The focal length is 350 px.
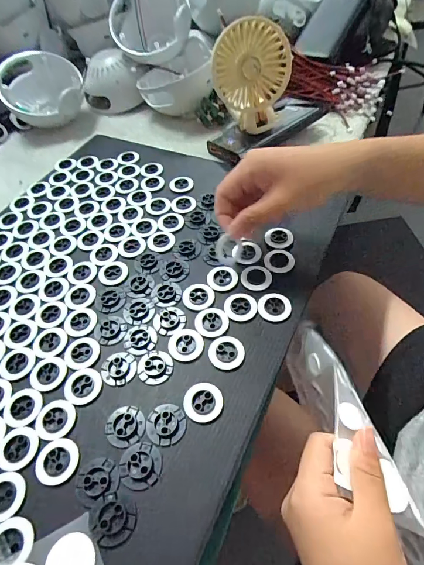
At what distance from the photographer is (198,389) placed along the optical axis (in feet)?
0.86

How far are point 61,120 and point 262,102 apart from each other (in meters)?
0.28

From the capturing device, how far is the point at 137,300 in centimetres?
31.7

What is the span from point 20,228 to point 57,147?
163 mm

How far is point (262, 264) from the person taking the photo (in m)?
0.34

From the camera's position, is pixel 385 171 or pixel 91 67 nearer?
pixel 385 171

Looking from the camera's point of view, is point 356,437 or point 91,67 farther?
point 91,67

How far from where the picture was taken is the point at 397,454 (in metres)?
0.35

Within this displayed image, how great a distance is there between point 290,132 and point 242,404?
1.197 ft

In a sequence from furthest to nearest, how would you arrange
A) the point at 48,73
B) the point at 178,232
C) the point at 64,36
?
the point at 64,36
the point at 48,73
the point at 178,232

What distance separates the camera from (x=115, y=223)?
38.0cm

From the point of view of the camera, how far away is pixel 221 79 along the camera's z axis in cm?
42.3

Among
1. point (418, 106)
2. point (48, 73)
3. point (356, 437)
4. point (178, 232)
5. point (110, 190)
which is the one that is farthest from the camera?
point (418, 106)

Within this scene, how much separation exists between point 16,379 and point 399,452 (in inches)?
14.25

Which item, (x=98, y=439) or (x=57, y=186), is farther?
(x=57, y=186)

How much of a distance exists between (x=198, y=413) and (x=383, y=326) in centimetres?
50.5

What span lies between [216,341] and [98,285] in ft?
0.42

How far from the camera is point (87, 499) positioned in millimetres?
221

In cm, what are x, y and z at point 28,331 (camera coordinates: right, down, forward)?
(-15.8, 4.2, 30.2)

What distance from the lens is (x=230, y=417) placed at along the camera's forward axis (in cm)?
25.0

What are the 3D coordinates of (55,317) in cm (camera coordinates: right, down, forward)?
(-13.8, 3.1, 30.9)

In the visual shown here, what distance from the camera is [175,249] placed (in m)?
0.35

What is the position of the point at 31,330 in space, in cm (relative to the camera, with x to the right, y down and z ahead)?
(-15.5, 4.2, 30.2)
